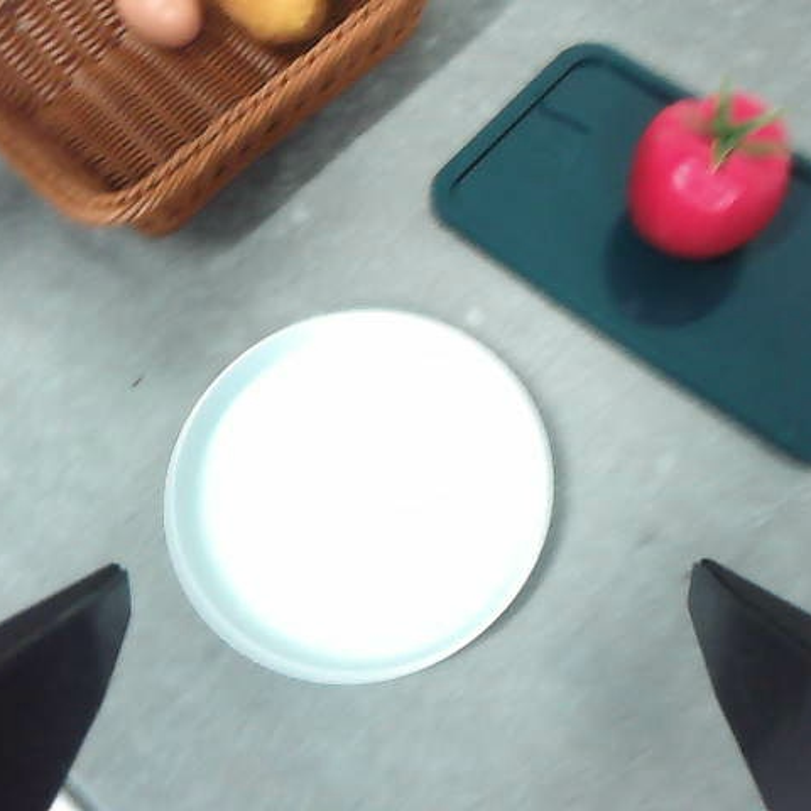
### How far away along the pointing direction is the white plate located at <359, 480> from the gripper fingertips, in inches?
9.5 in

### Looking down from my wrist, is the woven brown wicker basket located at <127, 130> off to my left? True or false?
True

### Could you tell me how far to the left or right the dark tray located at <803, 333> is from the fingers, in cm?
20.4 cm right

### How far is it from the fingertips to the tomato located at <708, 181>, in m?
0.309 m

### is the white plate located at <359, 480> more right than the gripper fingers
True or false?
False

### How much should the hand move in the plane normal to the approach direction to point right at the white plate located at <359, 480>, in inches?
1.0 in left, 4.1 in down

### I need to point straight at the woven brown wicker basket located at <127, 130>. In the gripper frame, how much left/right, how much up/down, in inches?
6.9 in left, 2.3 in up

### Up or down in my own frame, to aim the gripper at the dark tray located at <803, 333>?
Down

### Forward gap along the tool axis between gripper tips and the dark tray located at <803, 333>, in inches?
10.9 in

